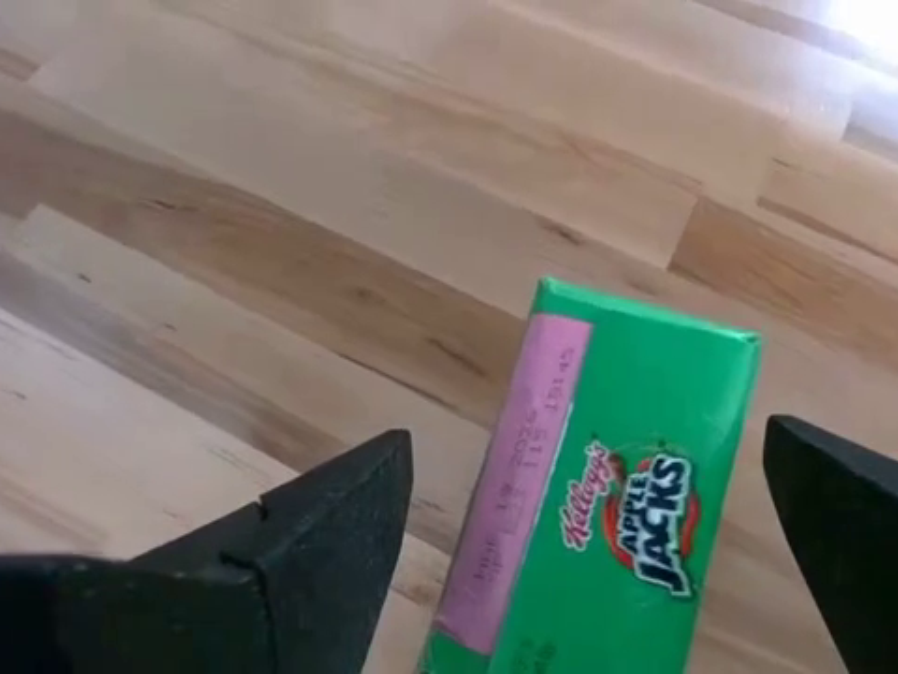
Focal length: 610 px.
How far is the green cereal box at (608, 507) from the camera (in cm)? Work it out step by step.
Actual size ≈ 3.8 cm
Edges: (482, 474), (713, 535)
Apparent size = √((713 − 482)² + (535 − 474)²) = 239 px
Distance from the camera = focal length × actual size / apparent size = 610 × 3.8 / 239 = 9.7 cm
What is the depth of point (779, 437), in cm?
10.0
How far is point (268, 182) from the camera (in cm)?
25.7
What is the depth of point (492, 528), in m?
0.096
